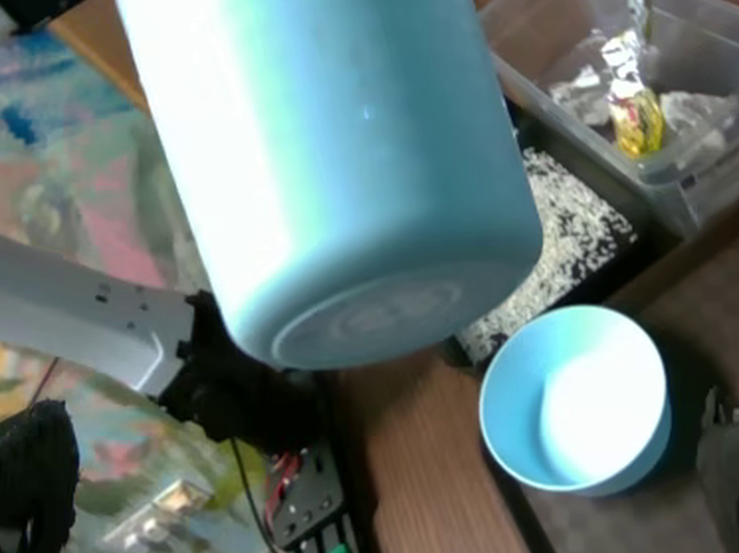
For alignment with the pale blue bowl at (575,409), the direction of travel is right.
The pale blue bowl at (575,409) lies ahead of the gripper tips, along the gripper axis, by 267 millimeters.
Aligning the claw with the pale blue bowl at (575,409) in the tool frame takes 133 millimeters right and 223 millimeters down.
